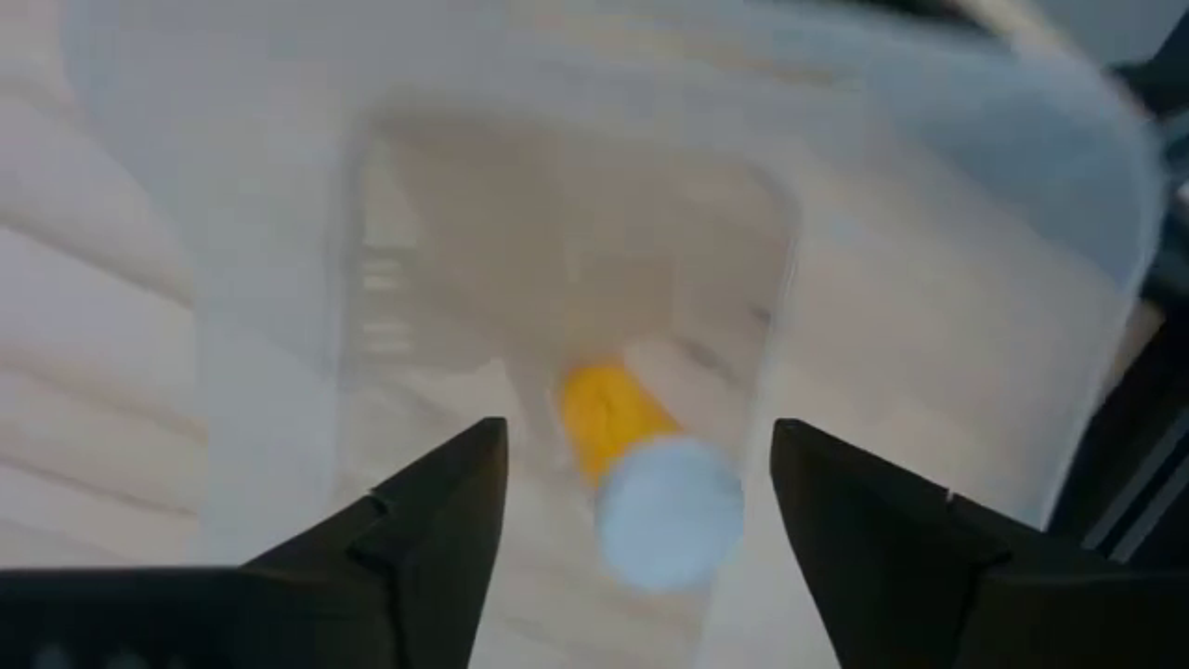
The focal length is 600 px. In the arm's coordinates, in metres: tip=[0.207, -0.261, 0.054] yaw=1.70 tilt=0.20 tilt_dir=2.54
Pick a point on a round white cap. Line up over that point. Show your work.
Round white cap: pixel (671, 495)
Spot straight below the gripper: (647, 440)
Gap right in the picture ≈ 0.004 m
Gap up in the picture ≈ -0.009 m
Picture right, in the arm's axes = (cos(yaw), sin(yaw)) = (cos(1.70), sin(1.70)) = (-0.129, 0.992)
Picture up, in the arm's axes = (-sin(yaw), cos(yaw)) = (-0.992, -0.129)
Move = gap right * picture right + gap up * picture up = 0.004 * (-0.129, 0.992) + (-0.009) * (-0.992, -0.129) = (0.008, 0.005) m
New position = tip + move = (0.207, -0.261) + (0.008, 0.005) = (0.215, -0.256) m
Length of the move = sqrt(0.008^2 + 0.005^2) = 0.009 m
Lined up before moving (within 0.02 m)? 0.009 < 0.02, so yes
